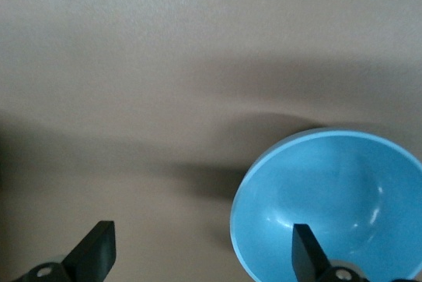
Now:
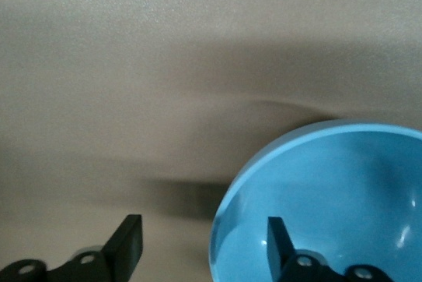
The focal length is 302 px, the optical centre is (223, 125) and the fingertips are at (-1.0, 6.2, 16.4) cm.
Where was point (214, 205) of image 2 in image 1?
[232, 190]
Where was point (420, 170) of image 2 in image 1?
[385, 166]
